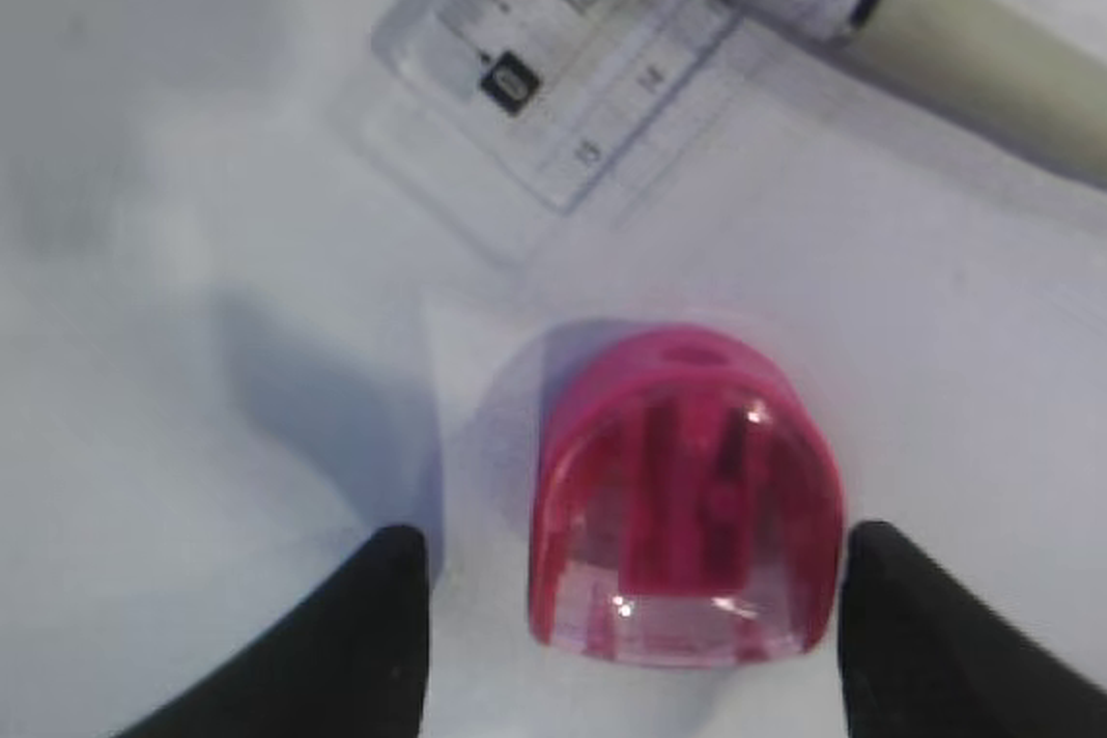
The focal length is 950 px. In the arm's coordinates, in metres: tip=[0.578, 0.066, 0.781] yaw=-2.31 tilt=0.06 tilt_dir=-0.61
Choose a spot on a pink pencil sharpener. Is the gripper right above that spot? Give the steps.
Pink pencil sharpener: pixel (688, 518)
Where the gripper would land: (638, 591)
Error right in the image ≈ 0.006 m
Error up in the image ≈ 0.015 m
Image right, in the arm's axes = (cos(yaw), sin(yaw)) = (cos(-2.31), sin(-2.31)) = (-0.674, -0.739)
Image up, in the arm's axes = (-sin(yaw), cos(yaw)) = (0.739, -0.674)
Move = error right * image right + error up * image up = 0.006 * (-0.674, -0.739) + 0.015 * (0.739, -0.674) = (0.007, -0.015) m
Goal = tip + move = (0.578, 0.066) + (0.007, -0.015) = (0.585, 0.051) m
Length of the move = sqrt(0.007^2 + (-0.015)^2) = 0.017 m
Lined up (within 0.02 m)? 0.017 < 0.02, so yes
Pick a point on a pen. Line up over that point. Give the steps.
Pen: pixel (891, 16)
Where the gripper would land: (638, 591)
Error right in the image ≈ 0.025 m
Error up in the image ≈ 0.069 m
Image right, in the arm's axes = (cos(yaw), sin(yaw)) = (cos(-2.31), sin(-2.31)) = (-0.674, -0.739)
Image up, in the arm's axes = (-sin(yaw), cos(yaw)) = (0.739, -0.674)
Move = error right * image right + error up * image up = 0.025 * (-0.674, -0.739) + 0.069 * (0.739, -0.674) = (0.034, -0.065) m
Goal = tip + move = (0.578, 0.066) + (0.034, -0.065) = (0.612, 0.001) m
Length of the move = sqrt(0.034^2 + (-0.065)^2) = 0.073 m
Lined up already (within 0.02 m)? 0.073 >= 0.02, so no
